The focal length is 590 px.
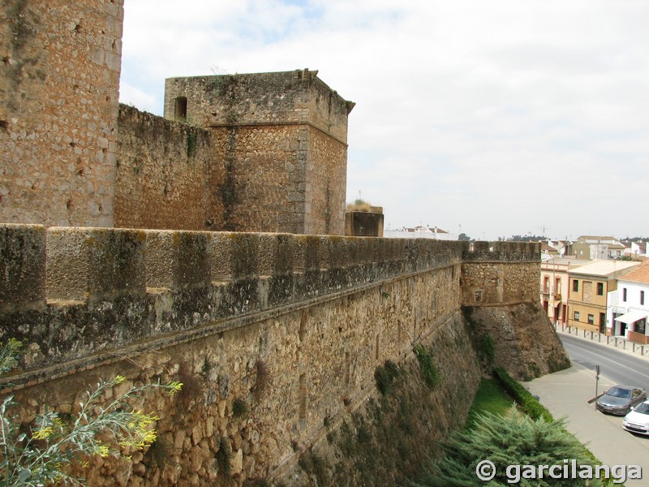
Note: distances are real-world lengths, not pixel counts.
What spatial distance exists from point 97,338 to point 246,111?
9.25 meters

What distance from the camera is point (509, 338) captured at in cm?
2353

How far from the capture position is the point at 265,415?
609cm

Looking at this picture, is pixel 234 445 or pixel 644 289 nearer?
pixel 234 445

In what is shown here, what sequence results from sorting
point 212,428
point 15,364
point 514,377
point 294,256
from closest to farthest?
1. point 15,364
2. point 212,428
3. point 294,256
4. point 514,377

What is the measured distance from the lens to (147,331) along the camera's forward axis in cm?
411

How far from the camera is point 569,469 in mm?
9305

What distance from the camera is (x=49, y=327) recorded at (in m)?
3.27

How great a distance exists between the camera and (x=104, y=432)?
366 centimetres

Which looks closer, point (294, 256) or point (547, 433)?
point (294, 256)

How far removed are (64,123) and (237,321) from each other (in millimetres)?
3517

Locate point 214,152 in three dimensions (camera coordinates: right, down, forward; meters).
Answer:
(-2.31, -1.92, 12.39)

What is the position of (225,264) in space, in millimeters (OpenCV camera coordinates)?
(-876, 184, 5230)

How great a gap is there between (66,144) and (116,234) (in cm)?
376

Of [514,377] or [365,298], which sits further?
[514,377]

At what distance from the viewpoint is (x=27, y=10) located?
6469mm

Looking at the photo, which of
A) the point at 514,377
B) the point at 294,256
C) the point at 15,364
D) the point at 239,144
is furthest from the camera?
the point at 514,377

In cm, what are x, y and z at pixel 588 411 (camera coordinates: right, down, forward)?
(874, 557, 1948)

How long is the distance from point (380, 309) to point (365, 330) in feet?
3.73

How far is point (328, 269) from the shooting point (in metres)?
7.91

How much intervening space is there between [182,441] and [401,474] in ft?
20.2

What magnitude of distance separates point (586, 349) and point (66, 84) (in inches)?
1308

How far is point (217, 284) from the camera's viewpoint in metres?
5.08
